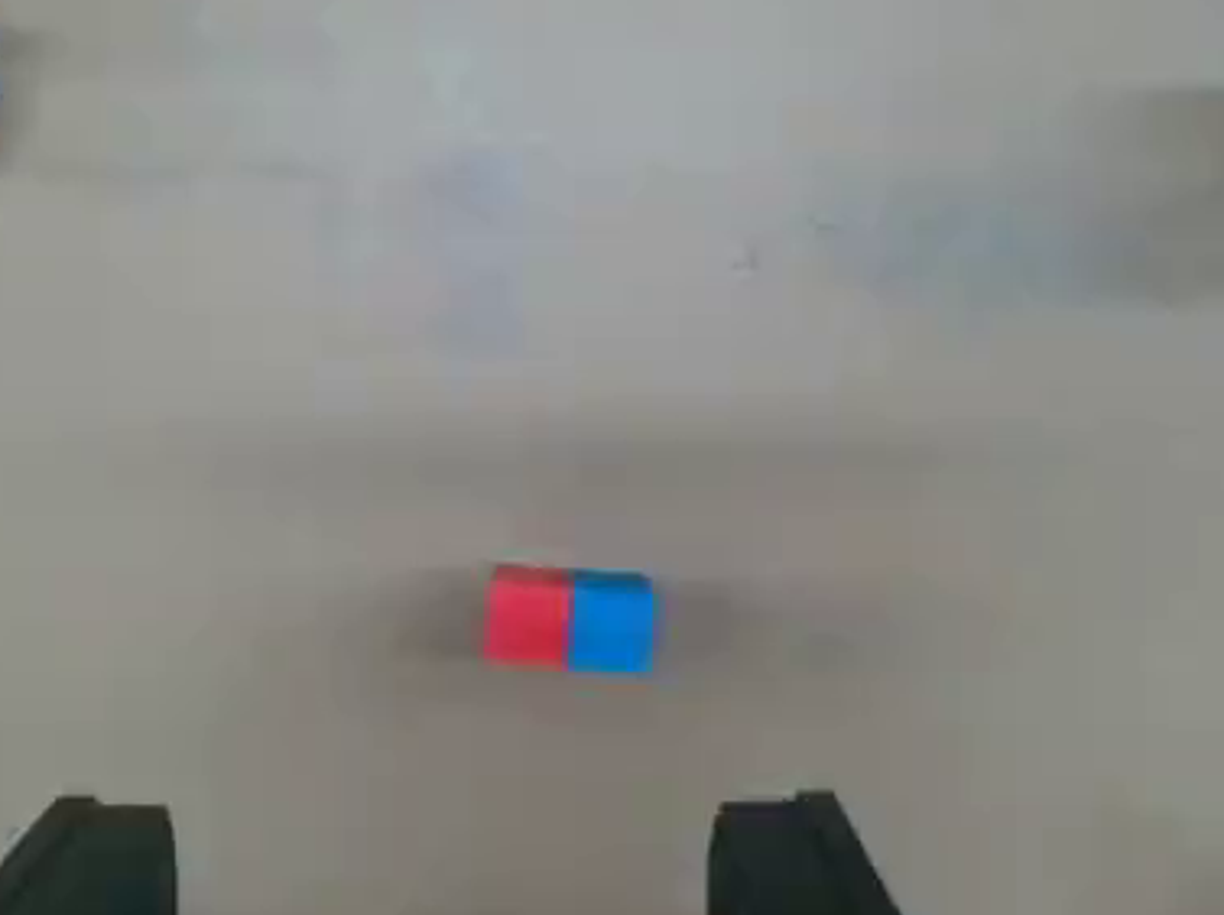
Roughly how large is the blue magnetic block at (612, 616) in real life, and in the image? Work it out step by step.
Actual size ≈ 4.1 cm
Edge pixels: (612, 575), (612, 673)
Size in pixels = 673 - 575 = 98 px
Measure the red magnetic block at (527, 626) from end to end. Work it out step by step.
Actual size ≈ 3.9 cm
Edge pixels: (525, 664), (532, 570)
Size in pixels = √((532 - 525)² + (664 - 570)²) = 94 px
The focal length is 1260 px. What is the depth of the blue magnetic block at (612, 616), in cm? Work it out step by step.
Distance = focal length × actual size / size in pixels = 1260 × 4.1 / 98 = 52.7 cm
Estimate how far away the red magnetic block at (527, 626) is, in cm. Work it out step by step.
Distance = focal length × actual size / size in pixels = 1260 × 3.9 / 94 = 52.3 cm
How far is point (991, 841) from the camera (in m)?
0.574
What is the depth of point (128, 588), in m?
0.558
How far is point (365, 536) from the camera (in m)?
0.555
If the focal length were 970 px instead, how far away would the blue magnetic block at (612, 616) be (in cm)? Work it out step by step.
Distance = focal length × actual size / size in pixels = 970 × 4.1 / 98 = 40.6 cm
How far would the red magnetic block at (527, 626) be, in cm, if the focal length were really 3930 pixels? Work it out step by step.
Distance = focal length × actual size / size in pixels = 3930 × 3.9 / 94 = 163.1 cm
